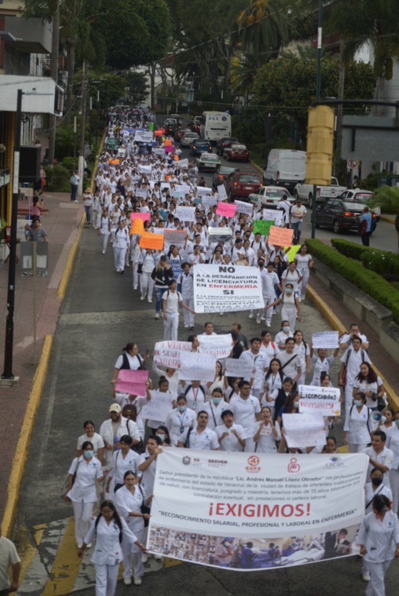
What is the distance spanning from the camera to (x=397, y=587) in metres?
10.6

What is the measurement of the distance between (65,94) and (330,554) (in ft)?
169

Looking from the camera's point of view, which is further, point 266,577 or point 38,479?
point 38,479

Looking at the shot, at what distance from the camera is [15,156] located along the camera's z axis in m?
16.6

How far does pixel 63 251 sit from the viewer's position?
28.8 meters

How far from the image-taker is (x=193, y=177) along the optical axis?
4688cm

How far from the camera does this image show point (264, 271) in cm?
2086

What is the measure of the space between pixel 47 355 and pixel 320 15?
64.7 feet

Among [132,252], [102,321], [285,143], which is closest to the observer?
[102,321]

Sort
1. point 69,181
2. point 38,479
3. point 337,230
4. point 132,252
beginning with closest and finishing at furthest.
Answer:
point 38,479
point 132,252
point 337,230
point 69,181

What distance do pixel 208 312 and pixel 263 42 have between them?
5860 centimetres

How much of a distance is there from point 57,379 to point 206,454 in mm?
7666

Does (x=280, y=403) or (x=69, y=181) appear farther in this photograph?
(x=69, y=181)

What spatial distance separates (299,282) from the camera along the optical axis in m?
20.9

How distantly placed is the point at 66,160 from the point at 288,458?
40.4 meters

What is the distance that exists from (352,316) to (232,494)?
41.2 feet

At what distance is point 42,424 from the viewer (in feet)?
50.3

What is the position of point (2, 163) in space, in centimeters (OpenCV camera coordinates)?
(-629, -429, 3172)

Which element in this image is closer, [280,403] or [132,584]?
[132,584]

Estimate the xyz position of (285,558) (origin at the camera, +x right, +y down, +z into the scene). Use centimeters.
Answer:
(88, 265, 1008)

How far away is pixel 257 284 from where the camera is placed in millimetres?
19828

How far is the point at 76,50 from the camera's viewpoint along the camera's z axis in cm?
5425

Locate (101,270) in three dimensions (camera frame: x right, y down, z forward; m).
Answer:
(-2.65, -0.75, 26.89)
